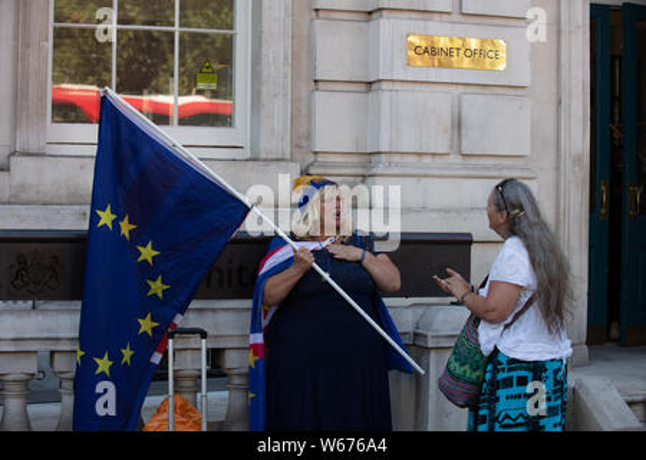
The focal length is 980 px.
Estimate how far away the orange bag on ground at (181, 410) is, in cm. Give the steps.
Endpoints: (142, 428), (201, 428)
Real size ≈ 28.5 cm
Apparent size = 201 - 142 = 59 px
Distance = focal length * real size / apparent size = 980 * 28.5 / 59 = 473.4 cm
